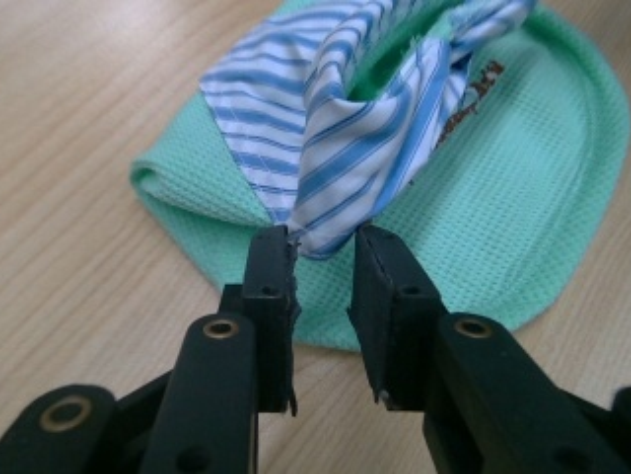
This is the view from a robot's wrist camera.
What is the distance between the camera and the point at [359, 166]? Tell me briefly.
Estimated at 9.4 cm.
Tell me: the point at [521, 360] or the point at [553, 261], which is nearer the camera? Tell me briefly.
The point at [521, 360].
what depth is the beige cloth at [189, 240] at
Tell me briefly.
The camera can't see the beige cloth from here.
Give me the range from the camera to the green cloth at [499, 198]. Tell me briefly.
The camera is 16.4 cm from the green cloth at [499, 198].
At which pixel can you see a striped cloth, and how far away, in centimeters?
[344, 149], 9.5 cm
